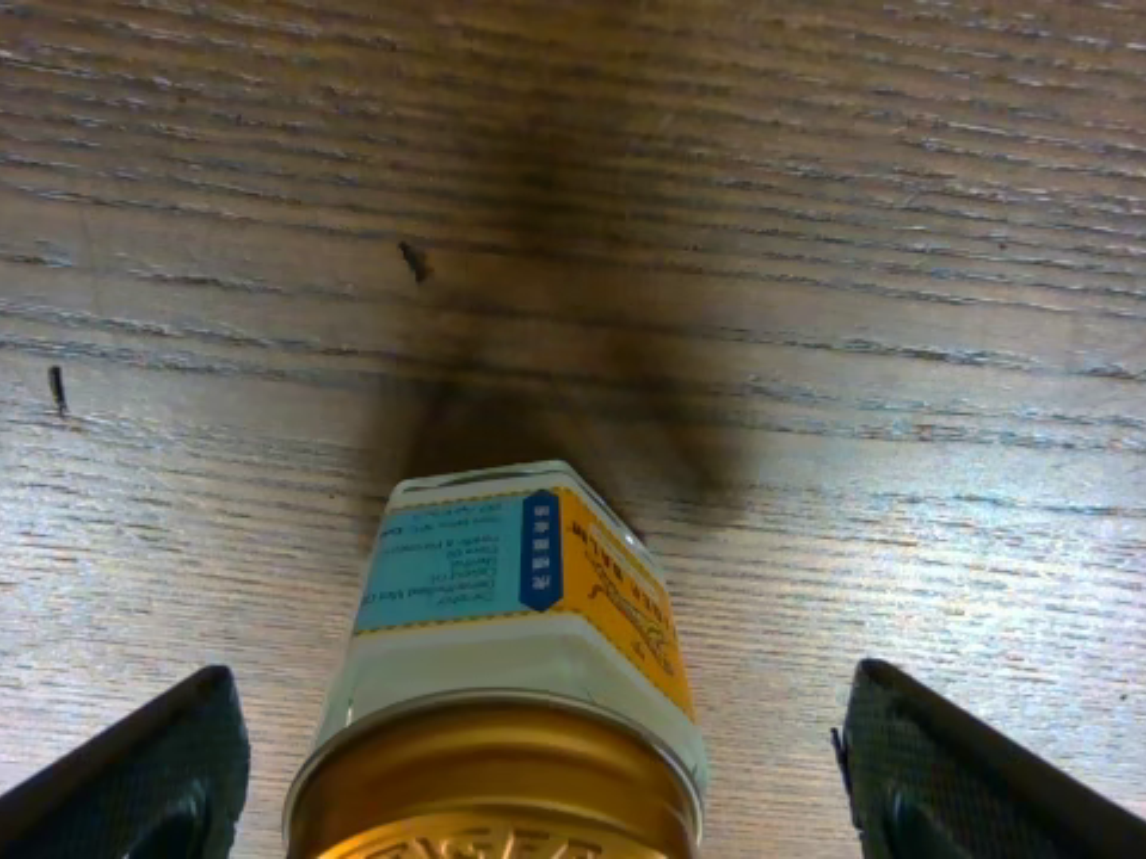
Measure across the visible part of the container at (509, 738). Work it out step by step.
Actual size ≈ 3.7 cm
Opposite edges: (346, 660), (680, 658)
Apparent size = √((680 − 346)² + (660 − 658)²) = 334 px
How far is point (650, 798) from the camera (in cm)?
6.5
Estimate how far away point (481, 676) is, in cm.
6.9
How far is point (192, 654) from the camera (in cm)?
12.0
